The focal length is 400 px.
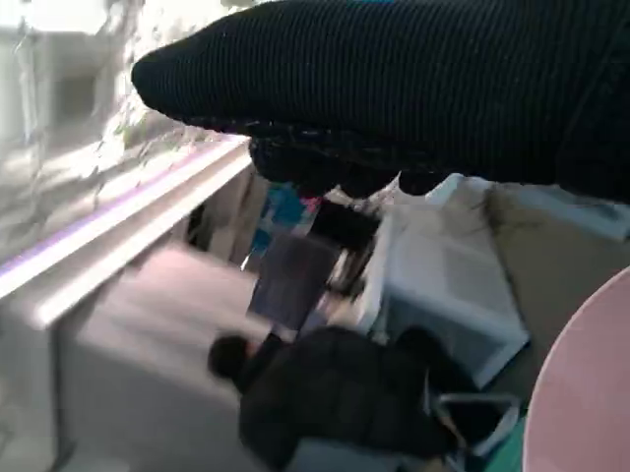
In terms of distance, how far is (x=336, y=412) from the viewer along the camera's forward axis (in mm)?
1241

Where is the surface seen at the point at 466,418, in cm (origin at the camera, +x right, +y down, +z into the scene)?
(63.0, 76.2, 163.2)

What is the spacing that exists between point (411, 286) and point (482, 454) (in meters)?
0.718

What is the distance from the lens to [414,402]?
132.7cm

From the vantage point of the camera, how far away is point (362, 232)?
2285 millimetres

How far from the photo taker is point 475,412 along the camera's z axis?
161.0 centimetres

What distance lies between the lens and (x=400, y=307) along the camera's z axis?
1.846m

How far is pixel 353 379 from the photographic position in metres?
1.320

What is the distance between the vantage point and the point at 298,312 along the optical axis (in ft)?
7.278

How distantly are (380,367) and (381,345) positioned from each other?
3.78 inches

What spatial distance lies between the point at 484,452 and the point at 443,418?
0.238 meters

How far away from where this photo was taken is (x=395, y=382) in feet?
4.430

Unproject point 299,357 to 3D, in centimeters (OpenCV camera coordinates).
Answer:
(-4.9, 42.9, 137.8)

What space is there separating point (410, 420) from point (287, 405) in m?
0.390

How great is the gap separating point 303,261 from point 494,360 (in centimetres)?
105.2

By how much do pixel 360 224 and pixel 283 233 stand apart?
1.525 feet

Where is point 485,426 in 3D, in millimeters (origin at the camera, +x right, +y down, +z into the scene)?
(696, 777, 1594)

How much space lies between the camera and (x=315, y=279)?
2129mm
